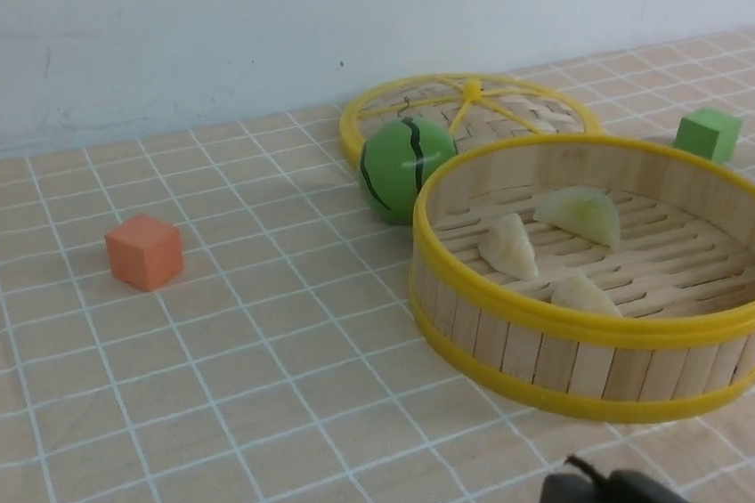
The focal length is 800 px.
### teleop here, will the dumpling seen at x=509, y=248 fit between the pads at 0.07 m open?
Yes

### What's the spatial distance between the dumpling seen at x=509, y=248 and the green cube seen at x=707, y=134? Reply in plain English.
A string stretched from the dumpling seen at x=509, y=248 to the green cube seen at x=707, y=134 would measure 0.243 m.

